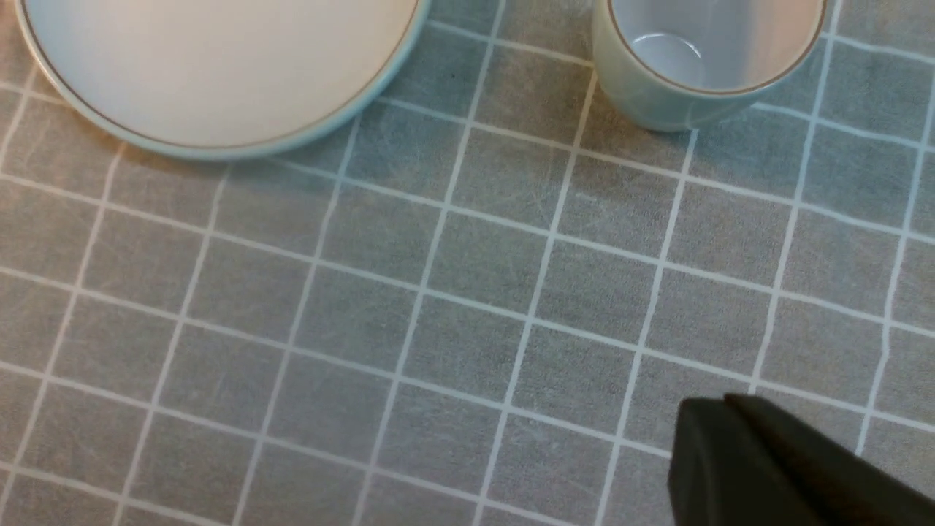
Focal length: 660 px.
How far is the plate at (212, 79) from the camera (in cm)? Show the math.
Physical size ~ 14.4 cm
Edge pixels: (50, 79), (390, 79)
Apparent size = 390 - 50 = 340 px
Distance = focal length * physical size / apparent size = 660 * 14.4 / 340 = 28.0 cm
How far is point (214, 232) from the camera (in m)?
0.290
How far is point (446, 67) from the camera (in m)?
0.296
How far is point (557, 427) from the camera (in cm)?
27.9
